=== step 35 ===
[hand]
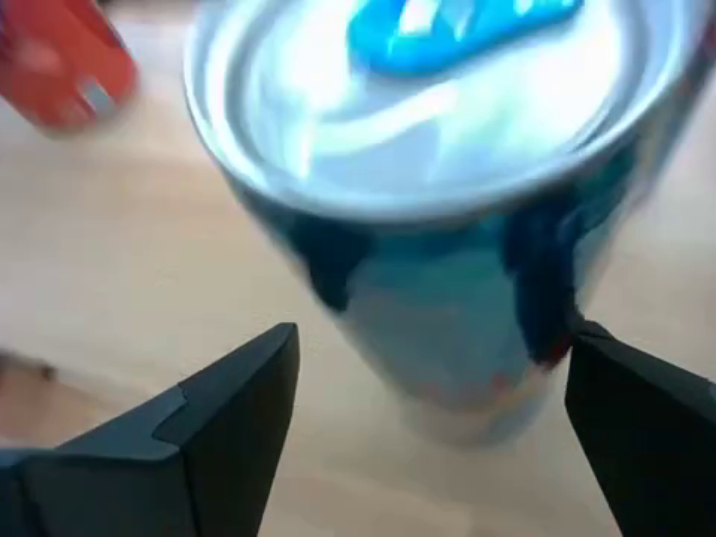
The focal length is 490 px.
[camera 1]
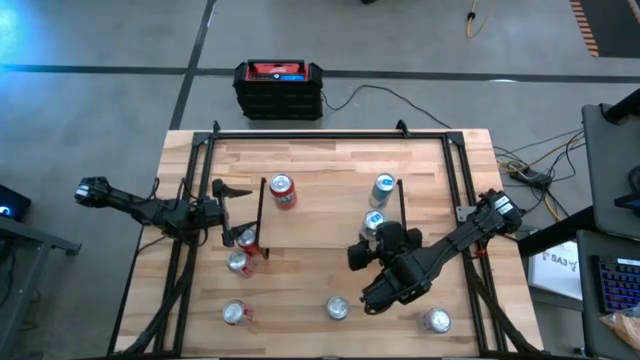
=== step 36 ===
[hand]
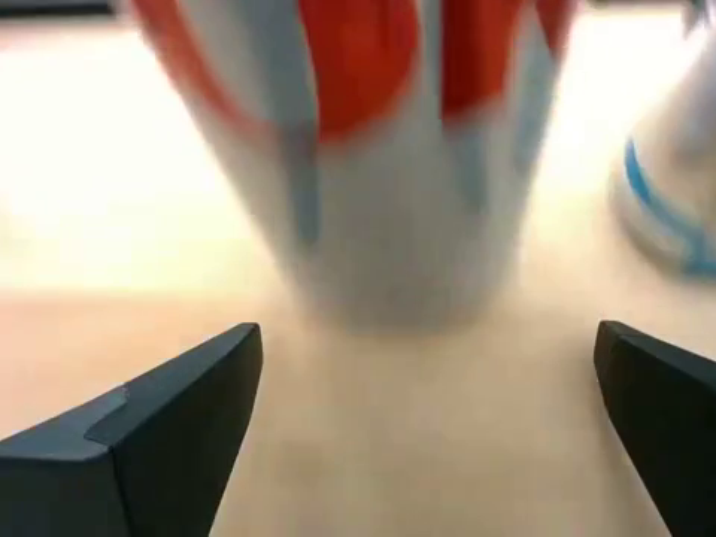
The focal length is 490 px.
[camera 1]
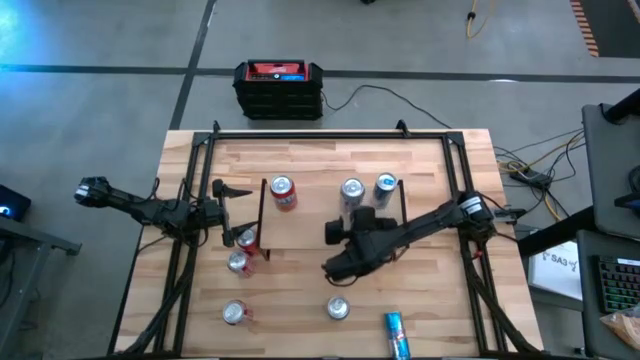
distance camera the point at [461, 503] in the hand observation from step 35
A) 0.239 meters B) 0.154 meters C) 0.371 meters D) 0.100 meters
B
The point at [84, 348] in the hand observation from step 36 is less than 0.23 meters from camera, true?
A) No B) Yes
B
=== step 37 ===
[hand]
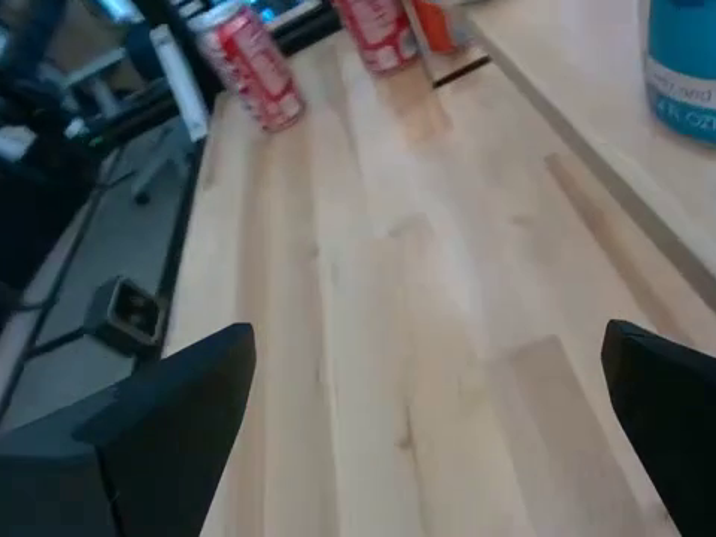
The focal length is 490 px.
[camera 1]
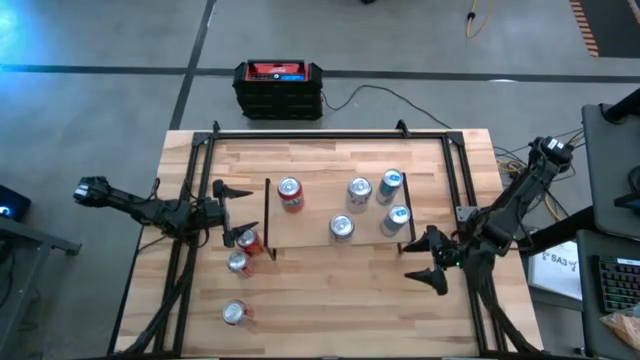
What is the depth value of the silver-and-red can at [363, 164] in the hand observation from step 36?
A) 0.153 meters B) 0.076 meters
B
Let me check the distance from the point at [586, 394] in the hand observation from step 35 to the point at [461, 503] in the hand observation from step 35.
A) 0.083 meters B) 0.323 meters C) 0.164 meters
A
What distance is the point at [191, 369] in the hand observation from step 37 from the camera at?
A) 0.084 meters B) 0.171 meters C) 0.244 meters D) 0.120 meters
A
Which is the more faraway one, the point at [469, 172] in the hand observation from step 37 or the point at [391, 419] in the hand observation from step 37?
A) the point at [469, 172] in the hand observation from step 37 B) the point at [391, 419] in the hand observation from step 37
A
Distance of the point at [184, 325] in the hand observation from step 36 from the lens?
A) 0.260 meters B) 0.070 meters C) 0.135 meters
C
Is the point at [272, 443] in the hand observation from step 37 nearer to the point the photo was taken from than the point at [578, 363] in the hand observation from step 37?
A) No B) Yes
A
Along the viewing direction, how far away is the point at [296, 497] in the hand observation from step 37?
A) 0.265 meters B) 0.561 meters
A
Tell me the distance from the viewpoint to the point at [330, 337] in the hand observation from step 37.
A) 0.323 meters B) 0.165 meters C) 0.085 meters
A
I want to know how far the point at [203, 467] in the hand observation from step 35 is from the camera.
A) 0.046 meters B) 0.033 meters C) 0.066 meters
C
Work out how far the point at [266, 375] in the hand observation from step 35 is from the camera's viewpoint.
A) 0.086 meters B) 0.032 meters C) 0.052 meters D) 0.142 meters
A
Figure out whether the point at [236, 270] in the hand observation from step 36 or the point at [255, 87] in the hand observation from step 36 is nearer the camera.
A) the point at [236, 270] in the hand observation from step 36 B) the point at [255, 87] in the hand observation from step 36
B
